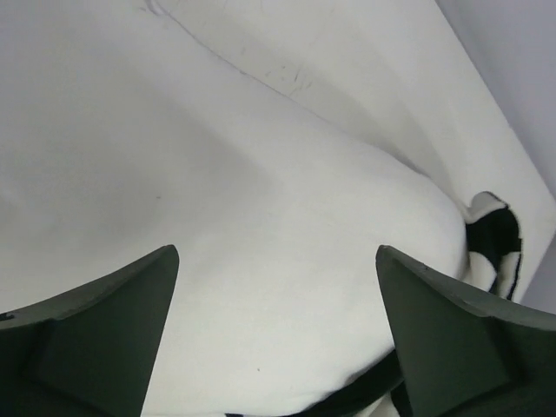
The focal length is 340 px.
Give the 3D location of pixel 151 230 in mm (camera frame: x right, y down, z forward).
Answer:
(-136, 18, 360)

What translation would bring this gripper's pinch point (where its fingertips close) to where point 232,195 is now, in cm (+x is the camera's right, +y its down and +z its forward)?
(-5.2, -3.8, 23.3)

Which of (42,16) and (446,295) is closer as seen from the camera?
(446,295)

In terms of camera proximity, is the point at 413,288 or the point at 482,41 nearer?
the point at 413,288

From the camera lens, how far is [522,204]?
28.99 inches

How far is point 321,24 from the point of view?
0.405 metres

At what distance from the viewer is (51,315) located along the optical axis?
0.247 ft

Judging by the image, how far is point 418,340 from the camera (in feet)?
0.351

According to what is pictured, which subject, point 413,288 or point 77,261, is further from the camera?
point 77,261

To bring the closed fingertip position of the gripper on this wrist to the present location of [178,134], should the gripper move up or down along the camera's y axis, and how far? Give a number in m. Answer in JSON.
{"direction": "up", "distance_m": 0.100}

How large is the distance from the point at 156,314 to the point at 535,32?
61.8 centimetres

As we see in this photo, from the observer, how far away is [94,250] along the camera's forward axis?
0.337 meters

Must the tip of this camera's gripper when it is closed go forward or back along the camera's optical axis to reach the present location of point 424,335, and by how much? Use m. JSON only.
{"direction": "back", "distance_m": 0.047}

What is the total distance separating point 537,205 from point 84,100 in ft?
2.957

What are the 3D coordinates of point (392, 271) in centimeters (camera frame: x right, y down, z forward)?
(4.3, 2.2, 13.2)

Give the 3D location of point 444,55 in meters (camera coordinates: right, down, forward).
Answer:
(0.251, -0.243, 0.517)

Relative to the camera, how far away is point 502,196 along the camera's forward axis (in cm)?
68.7

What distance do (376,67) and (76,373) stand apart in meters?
0.482

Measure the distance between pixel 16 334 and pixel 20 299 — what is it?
1.081 feet

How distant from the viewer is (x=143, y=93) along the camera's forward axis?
0.328 metres

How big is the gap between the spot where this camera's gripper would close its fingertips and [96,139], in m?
0.254

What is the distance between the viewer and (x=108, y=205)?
33.4cm

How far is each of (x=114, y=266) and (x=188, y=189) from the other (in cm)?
10.9

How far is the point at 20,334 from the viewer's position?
61 mm

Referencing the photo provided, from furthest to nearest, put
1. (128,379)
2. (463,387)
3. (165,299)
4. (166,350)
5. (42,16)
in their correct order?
1. (166,350)
2. (42,16)
3. (165,299)
4. (128,379)
5. (463,387)

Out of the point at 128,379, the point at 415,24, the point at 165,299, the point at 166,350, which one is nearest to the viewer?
the point at 128,379

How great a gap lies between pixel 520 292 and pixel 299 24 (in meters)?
0.840
